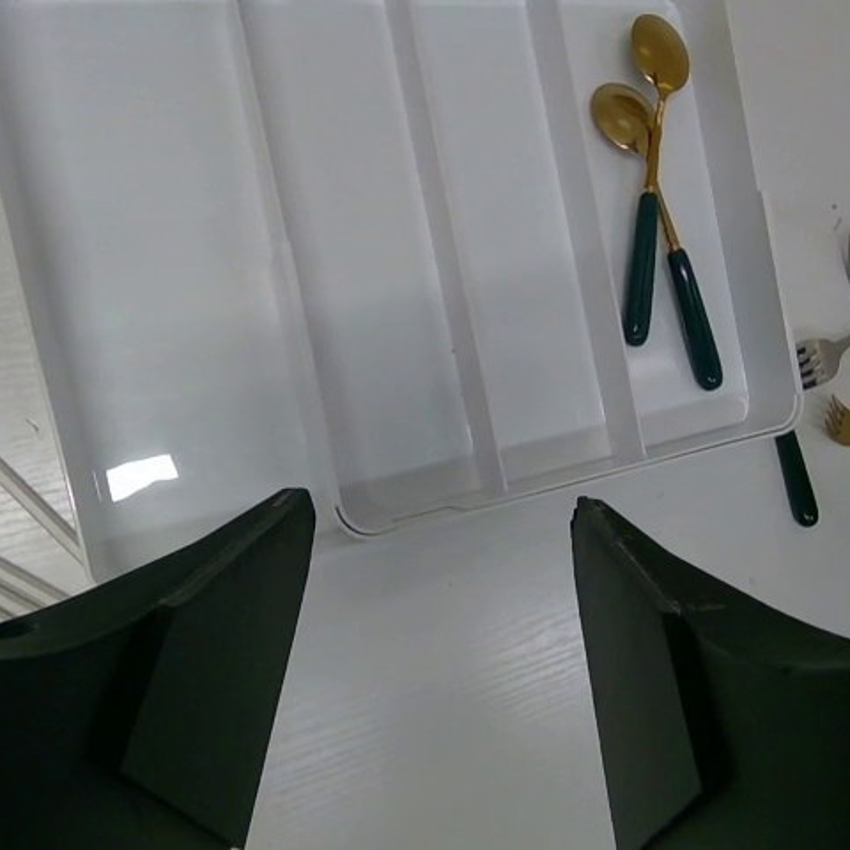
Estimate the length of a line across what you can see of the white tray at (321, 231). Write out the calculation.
Actual size ≈ 37.7 cm
Opposite edges: (25, 295), (747, 152)
Apparent size = √((747 - 25)² + (295 - 152)²) = 736 px
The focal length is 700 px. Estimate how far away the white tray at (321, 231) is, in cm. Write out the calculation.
Distance = focal length · actual size / apparent size = 700 · 37.7 / 736 = 35.9 cm
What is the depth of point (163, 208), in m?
0.32
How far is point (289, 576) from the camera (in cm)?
13.5
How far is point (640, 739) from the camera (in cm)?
9.0
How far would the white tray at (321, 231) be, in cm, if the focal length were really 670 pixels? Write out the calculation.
Distance = focal length · actual size / apparent size = 670 · 37.7 / 736 = 34.3 cm
